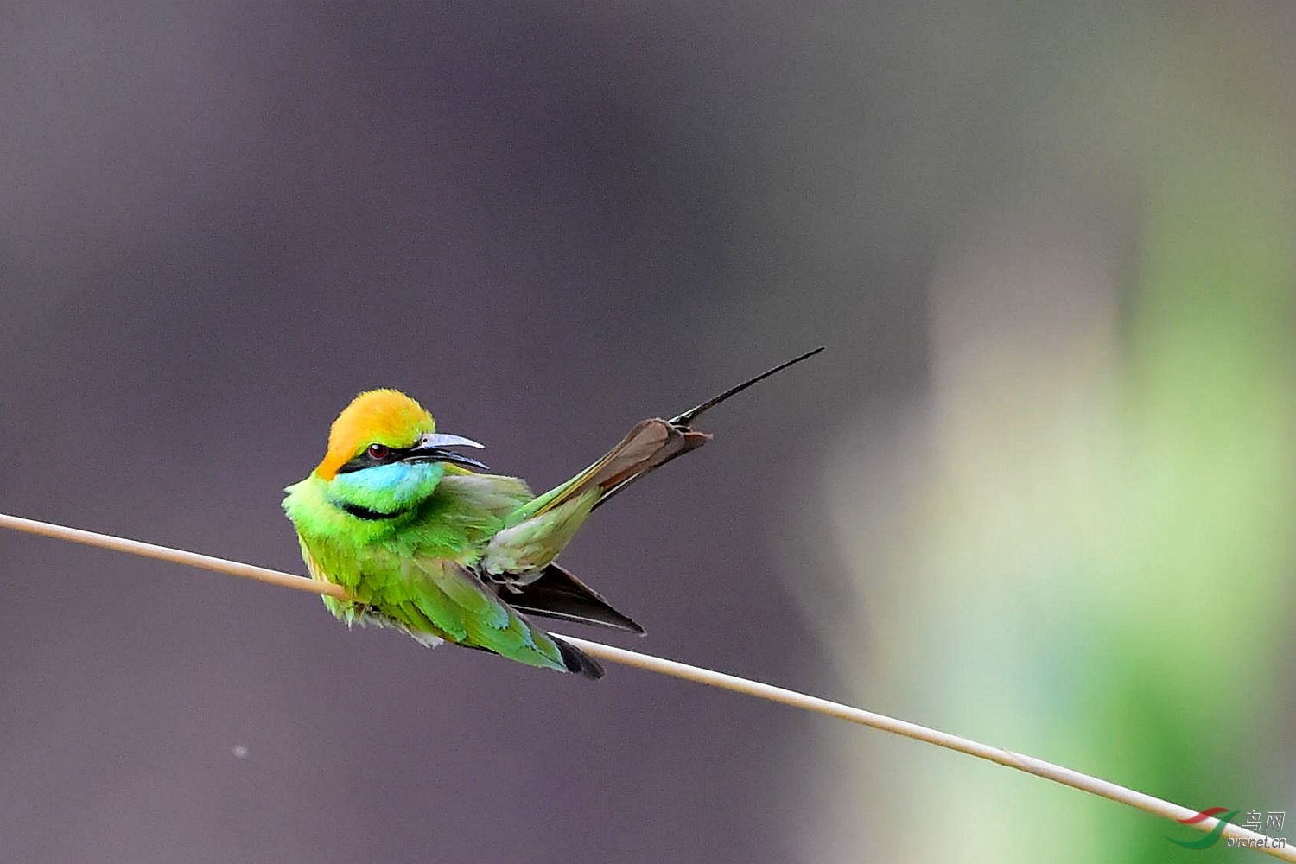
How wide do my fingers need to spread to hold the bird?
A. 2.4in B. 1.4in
A.
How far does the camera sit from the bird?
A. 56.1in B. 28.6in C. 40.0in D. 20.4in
D.
